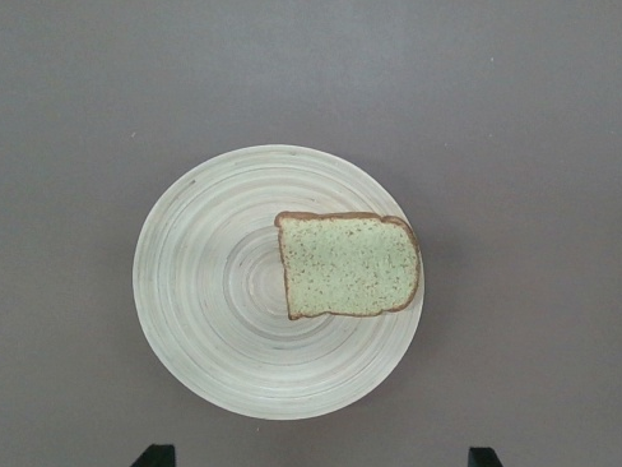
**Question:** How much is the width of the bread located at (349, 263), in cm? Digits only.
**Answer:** 14.1

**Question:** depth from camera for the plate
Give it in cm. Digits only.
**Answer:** 52.8

